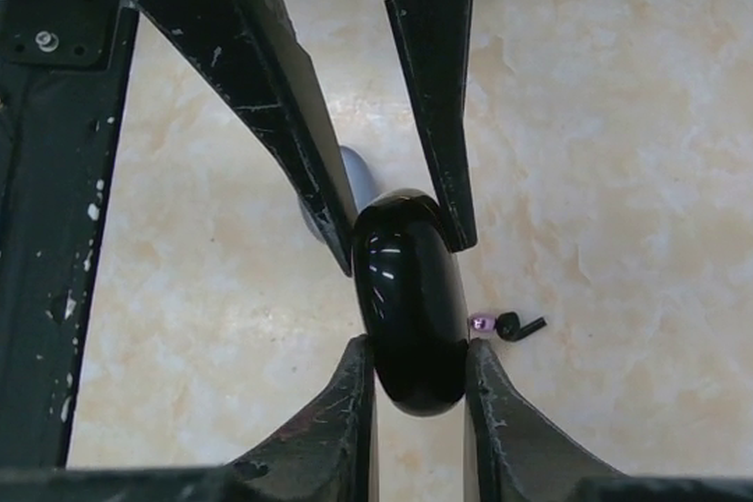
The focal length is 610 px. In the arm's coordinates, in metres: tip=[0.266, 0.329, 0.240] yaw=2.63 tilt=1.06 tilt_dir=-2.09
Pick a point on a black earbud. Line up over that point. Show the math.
Black earbud: pixel (512, 331)
Spot straight below the gripper: (429, 374)
Offset right in the image ≈ 0.051 m
Offset up in the image ≈ 0.026 m
Image right, in the arm's axes = (cos(yaw), sin(yaw)) = (cos(2.63), sin(2.63)) = (-0.872, 0.490)
Image up, in the arm's axes = (-sin(yaw), cos(yaw)) = (-0.490, -0.872)
Move = offset right · image right + offset up · image up = 0.051 · (-0.872, 0.490) + 0.026 · (-0.490, -0.872) = (-0.057, 0.002) m
Goal = tip + move = (0.266, 0.329) + (-0.057, 0.002) = (0.209, 0.331) m
Distance to move = √((-0.057)² + 0.002²) = 0.057 m
Lined up to begin with (within 0.02 m)? 0.057 ≥ 0.02, so no
